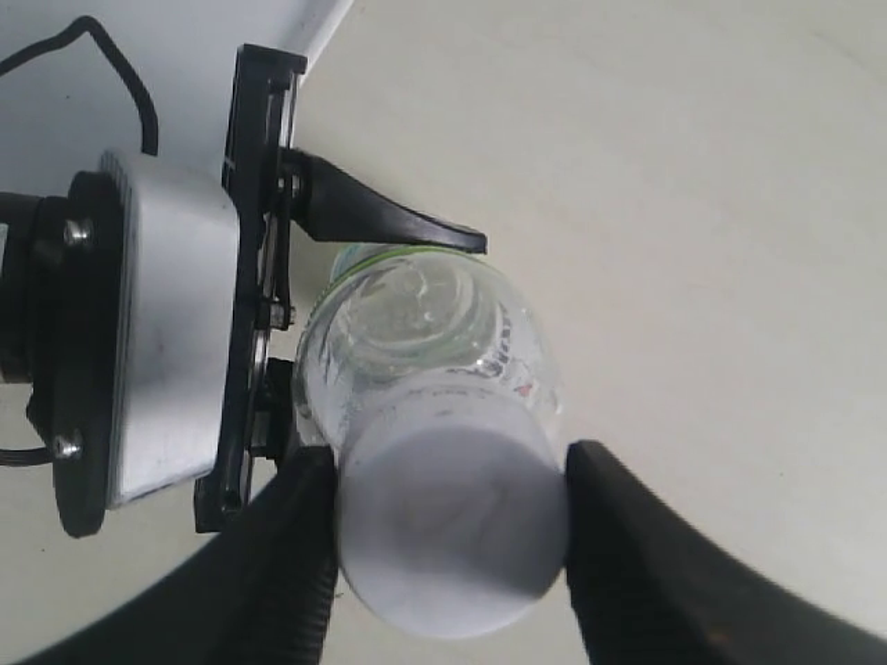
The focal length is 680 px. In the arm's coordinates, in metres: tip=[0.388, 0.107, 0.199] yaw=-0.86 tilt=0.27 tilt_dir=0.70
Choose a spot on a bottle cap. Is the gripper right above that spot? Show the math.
Bottle cap: at (451, 520)
Where the gripper would land: (450, 496)
Error right in the image ≈ 0.000 m
Error up in the image ≈ 0.004 m
Image right, in the arm's axes = (cos(yaw), sin(yaw)) = (cos(-0.86), sin(-0.86)) = (0.652, -0.758)
Image up, in the arm's axes = (-sin(yaw), cos(yaw)) = (0.758, 0.652)
Move = error right * image right + error up * image up = 0.000 * (0.652, -0.758) + 0.004 * (0.758, 0.652) = (0.003, 0.003) m
New position = tip + move = (0.388, 0.107) + (0.003, 0.003) = (0.391, 0.110) m
Length of the move = sqrt(0.003^2 + 0.003^2) = 0.004 m
Lined up (within 0.02 m)? 0.004 < 0.02, so yes
